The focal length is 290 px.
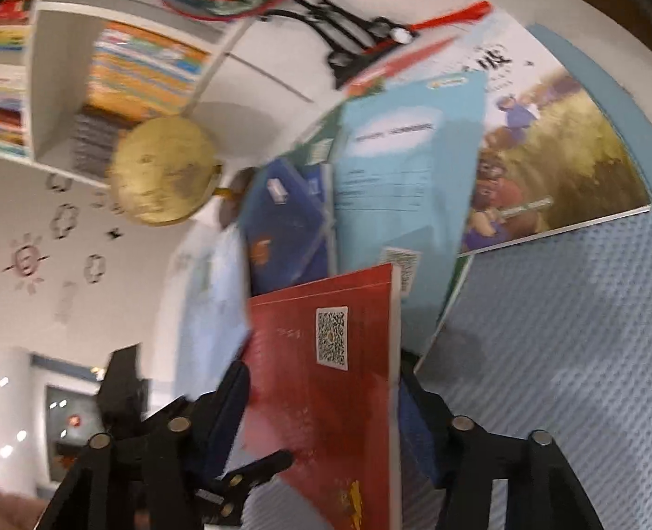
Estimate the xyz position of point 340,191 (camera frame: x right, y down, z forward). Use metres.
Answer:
(0.012, -0.059, 0.225)

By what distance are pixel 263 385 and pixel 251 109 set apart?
1.464ft

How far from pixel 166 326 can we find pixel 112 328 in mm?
1003

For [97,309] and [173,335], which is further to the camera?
[97,309]

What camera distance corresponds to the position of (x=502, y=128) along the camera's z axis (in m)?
0.13

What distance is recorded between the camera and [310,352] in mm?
160

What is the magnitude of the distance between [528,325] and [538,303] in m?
0.01

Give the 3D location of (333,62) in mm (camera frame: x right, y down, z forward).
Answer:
(14, -299, 346)

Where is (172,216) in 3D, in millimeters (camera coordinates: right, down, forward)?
(-254, -86, 425)

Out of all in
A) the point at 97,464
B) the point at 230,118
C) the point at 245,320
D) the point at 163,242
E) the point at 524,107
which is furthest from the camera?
the point at 163,242

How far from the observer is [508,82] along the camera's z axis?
5.31 inches

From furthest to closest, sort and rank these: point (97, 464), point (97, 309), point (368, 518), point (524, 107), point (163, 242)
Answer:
point (163, 242), point (97, 309), point (524, 107), point (368, 518), point (97, 464)

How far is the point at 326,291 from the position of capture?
0.501ft

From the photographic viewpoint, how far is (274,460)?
6.43 inches

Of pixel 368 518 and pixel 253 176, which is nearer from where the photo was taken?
pixel 368 518

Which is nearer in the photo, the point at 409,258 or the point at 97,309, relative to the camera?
the point at 409,258

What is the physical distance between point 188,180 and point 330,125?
24.8 centimetres

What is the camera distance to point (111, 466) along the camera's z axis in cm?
4.6

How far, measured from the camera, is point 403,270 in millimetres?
163

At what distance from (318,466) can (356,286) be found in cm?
11.3

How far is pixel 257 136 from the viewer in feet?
1.64

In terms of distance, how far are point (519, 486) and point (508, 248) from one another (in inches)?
4.23

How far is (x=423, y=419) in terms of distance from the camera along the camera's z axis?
7.8 centimetres
